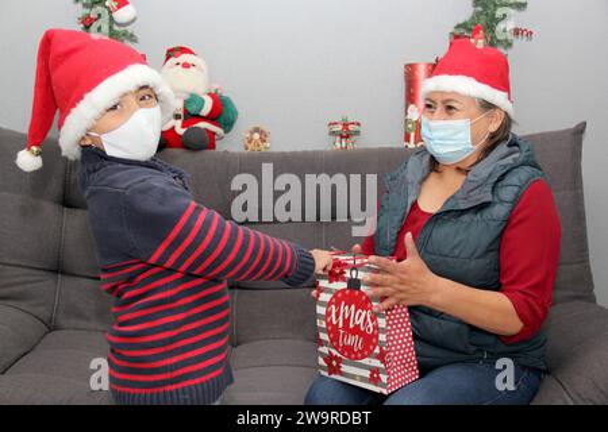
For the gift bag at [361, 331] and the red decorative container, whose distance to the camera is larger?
the red decorative container

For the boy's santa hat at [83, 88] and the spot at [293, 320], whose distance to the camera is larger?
the spot at [293, 320]

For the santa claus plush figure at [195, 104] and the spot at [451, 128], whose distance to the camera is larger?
the santa claus plush figure at [195, 104]

